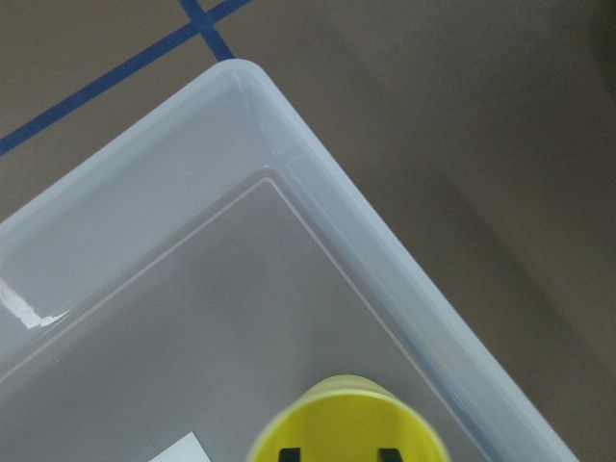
Input: Estimate the camera's range to the point at (116, 412). Use millimeters. Roughly is fine.
Output: around 248 millimeters
Input: Depth to the point at (248, 418), please. Use millimeters. Roughly is fine.
Output: around 245 millimeters
Input: Give me the range from the camera to the point at (410, 43). Use millimeters. Roughly is fine.
Output: around 276 millimeters
